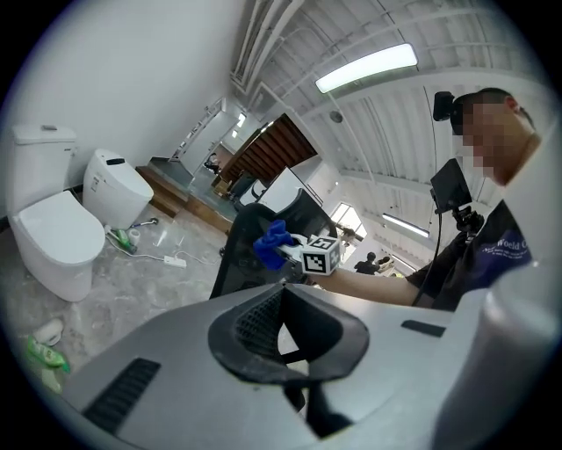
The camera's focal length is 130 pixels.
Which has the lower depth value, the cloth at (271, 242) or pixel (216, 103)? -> the cloth at (271, 242)
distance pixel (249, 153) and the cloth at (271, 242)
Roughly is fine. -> approx. 4.0 metres
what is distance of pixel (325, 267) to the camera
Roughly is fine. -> approx. 0.3 metres
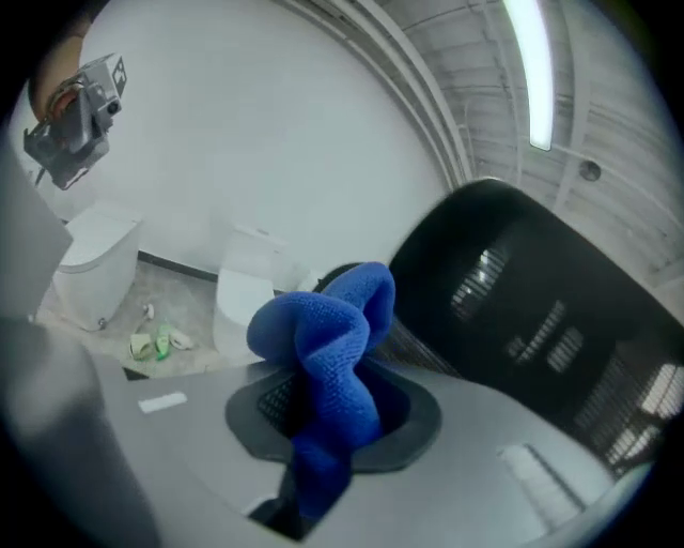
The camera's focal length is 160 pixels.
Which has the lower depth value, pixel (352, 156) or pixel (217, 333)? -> pixel (217, 333)
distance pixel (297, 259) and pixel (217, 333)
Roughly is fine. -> approx. 1.0 metres
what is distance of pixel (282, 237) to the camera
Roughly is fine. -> approx. 1.5 metres
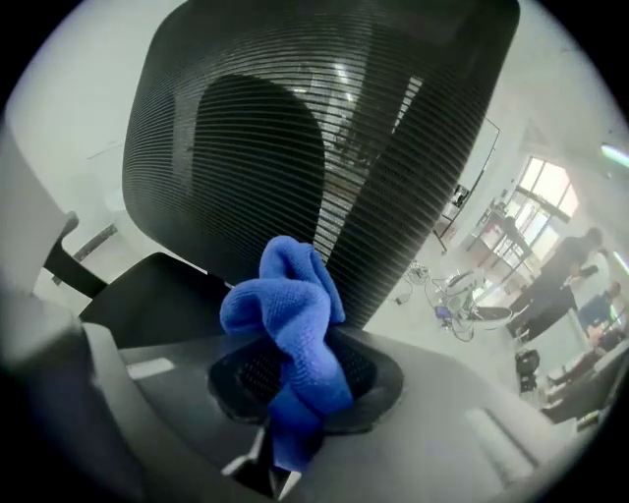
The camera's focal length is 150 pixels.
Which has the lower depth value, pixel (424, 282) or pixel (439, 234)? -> pixel (424, 282)
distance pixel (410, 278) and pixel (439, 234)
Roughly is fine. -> approx. 1.4 metres
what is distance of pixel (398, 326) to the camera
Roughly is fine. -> approx. 0.8 metres
